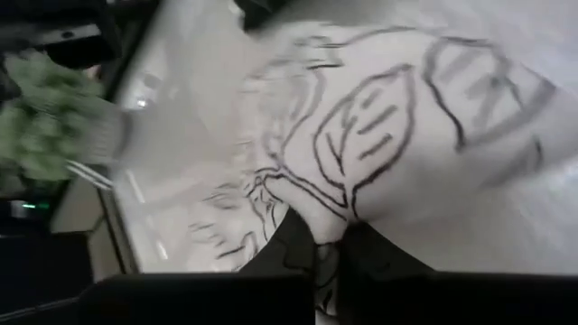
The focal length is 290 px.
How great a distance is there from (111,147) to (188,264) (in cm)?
21.6

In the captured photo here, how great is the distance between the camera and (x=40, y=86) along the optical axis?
32.6 centimetres

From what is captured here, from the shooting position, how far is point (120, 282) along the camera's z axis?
3.4 centimetres

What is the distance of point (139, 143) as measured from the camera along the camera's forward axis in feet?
1.295

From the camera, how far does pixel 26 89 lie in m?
0.318

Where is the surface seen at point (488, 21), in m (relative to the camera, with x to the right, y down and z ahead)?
(0.118, -0.086, 0.174)

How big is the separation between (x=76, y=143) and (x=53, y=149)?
23 mm

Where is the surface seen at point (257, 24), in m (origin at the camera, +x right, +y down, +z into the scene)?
(-0.033, -0.132, 0.277)

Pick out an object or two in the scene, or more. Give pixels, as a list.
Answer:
- leaf-print cloth (336, 209)

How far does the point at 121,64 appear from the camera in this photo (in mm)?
432

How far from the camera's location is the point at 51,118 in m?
0.330

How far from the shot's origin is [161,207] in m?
0.348

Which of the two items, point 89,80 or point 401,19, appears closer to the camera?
point 401,19

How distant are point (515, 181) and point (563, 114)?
0.129 ft

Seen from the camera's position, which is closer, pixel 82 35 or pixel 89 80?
pixel 82 35

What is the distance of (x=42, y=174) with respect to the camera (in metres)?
0.356
